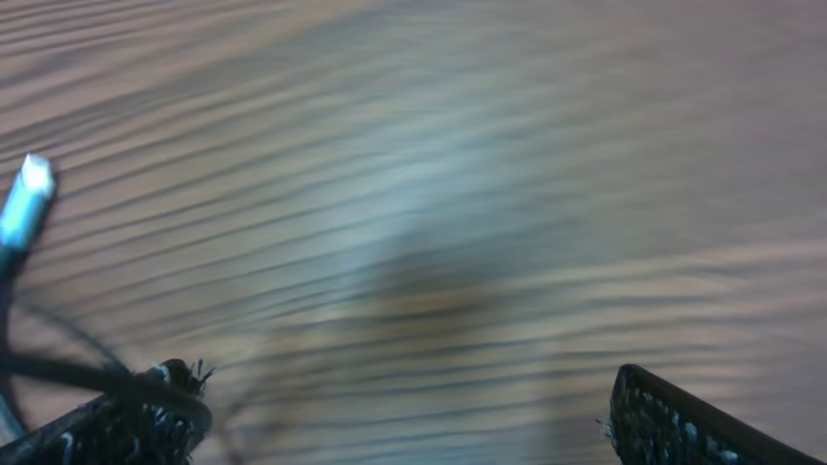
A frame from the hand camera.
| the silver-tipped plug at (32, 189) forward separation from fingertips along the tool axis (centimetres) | 8 |
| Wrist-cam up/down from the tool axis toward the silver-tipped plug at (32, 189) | up |
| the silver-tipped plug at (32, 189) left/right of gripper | left |
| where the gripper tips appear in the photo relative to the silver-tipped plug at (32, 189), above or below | below |
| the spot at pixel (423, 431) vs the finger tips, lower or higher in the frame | lower |
